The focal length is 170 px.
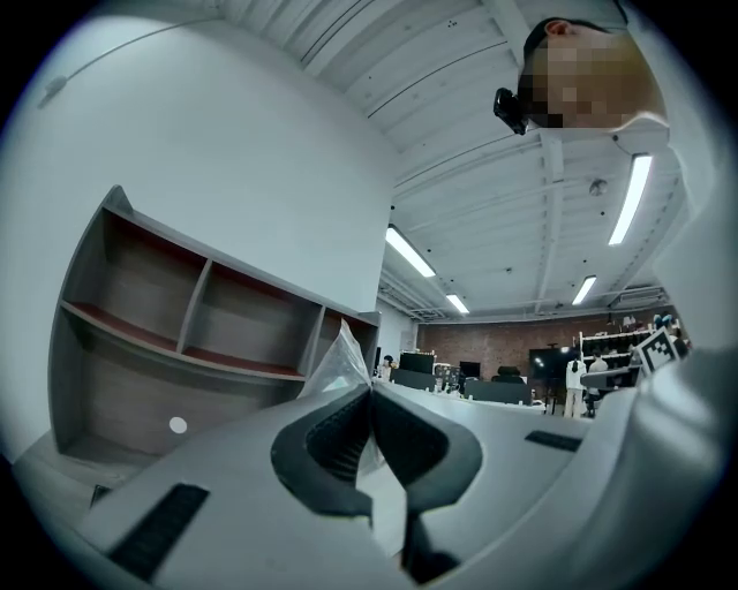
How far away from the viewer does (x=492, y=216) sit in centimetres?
177.4

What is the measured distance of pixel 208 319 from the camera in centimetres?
36.1

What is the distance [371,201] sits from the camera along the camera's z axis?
939 millimetres

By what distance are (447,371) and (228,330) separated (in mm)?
2695

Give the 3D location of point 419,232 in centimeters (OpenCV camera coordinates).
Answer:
(74.5, -94.6, 238.8)

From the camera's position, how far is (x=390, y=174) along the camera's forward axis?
3.771ft

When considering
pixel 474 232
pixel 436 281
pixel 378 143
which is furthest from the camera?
pixel 436 281

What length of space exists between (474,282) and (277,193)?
383.4cm

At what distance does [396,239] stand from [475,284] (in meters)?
2.50

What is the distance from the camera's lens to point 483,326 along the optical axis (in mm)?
4309

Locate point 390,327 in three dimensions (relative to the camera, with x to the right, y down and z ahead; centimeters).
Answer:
(67.1, 92.3, 512.2)

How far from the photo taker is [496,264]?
8.589 feet

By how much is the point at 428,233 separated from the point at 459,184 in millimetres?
874

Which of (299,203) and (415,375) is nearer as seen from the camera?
(299,203)

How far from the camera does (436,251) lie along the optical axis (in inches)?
107.82

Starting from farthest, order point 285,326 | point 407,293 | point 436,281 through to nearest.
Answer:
point 407,293
point 436,281
point 285,326

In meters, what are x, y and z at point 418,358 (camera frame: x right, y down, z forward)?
(0.798, 0.989, 2.628)

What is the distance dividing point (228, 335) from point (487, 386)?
97.98 inches

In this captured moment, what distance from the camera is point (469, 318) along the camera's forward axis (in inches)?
179.71

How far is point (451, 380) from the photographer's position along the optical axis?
2.27 metres

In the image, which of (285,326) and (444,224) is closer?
(285,326)

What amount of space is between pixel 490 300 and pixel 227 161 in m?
5.05

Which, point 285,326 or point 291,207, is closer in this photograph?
point 285,326
